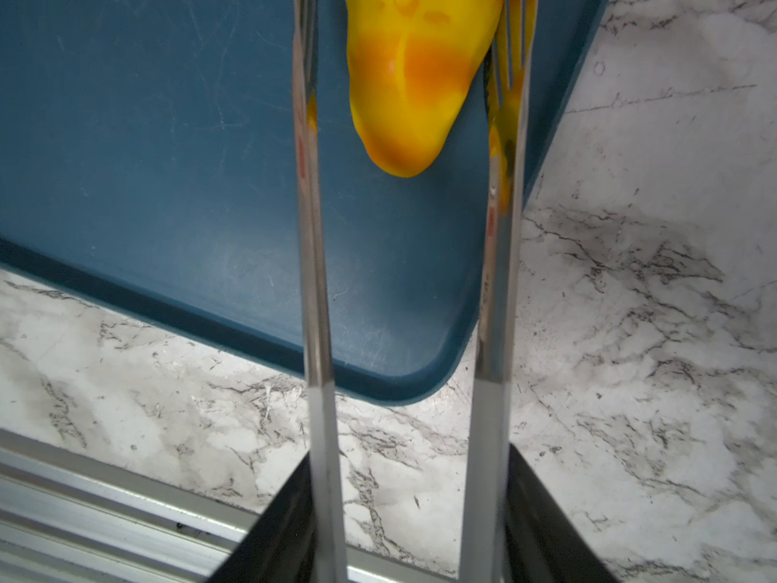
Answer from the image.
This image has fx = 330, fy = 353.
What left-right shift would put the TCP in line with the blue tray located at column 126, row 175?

Left: 0.137 metres.

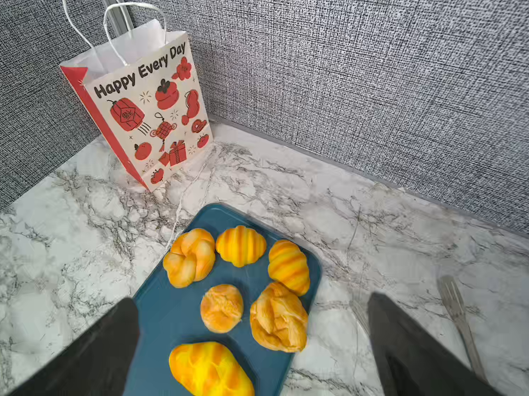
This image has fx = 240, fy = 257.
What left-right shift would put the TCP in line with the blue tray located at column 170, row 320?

Left: 0.139 metres.

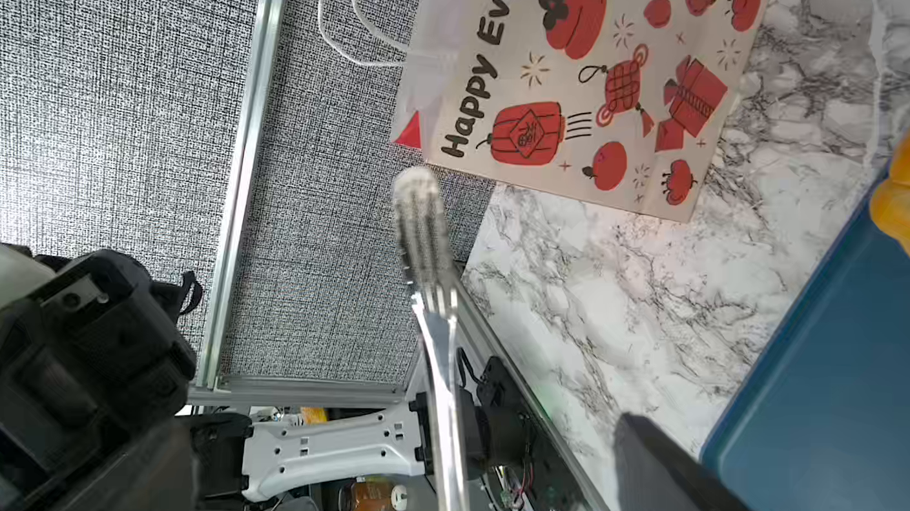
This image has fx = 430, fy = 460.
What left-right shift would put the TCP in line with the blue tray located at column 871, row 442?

Right: 0.282 metres.

